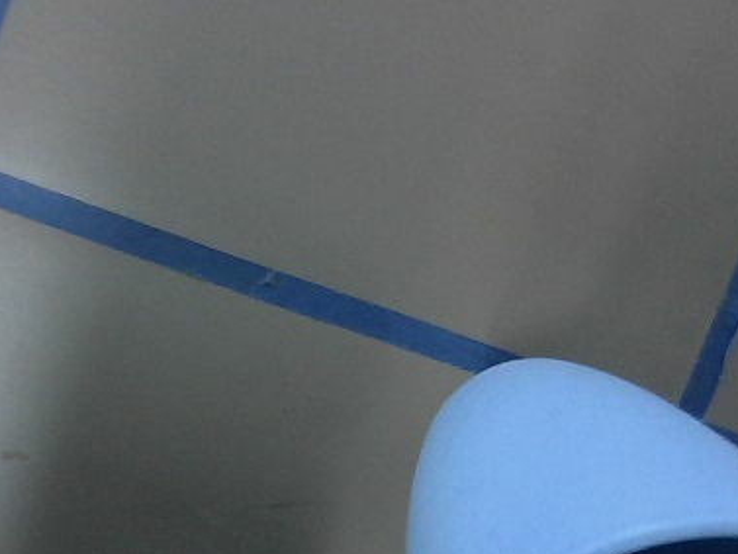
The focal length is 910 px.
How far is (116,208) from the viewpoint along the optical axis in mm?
248

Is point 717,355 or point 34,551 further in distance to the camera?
point 717,355

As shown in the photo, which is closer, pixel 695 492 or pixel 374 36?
pixel 695 492

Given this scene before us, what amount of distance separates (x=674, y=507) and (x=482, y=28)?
15.9cm

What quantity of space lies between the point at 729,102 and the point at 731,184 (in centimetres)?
2.4

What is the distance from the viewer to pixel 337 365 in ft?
0.843

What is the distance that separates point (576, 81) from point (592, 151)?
0.020 meters

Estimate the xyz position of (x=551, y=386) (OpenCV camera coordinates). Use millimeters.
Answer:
(41, 25, 202)

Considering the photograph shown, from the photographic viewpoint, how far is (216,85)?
250 millimetres

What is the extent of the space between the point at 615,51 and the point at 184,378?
153 mm

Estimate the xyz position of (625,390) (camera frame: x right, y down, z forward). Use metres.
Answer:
(0.057, 0.025, 0.201)

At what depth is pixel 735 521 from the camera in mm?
141

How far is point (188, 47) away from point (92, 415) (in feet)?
0.342

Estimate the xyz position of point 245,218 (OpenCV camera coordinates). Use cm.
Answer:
(-3.4, -1.6, 25.2)

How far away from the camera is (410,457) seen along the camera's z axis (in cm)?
26.1

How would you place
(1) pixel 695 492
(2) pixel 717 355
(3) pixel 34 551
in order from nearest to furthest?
1. (1) pixel 695 492
2. (3) pixel 34 551
3. (2) pixel 717 355

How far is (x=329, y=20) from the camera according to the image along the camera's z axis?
0.831 feet

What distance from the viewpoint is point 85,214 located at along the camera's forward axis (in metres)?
0.247

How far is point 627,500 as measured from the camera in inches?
5.58

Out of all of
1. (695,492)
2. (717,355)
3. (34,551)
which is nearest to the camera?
(695,492)

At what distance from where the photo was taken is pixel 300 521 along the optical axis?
257 mm

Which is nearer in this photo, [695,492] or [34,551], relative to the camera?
[695,492]
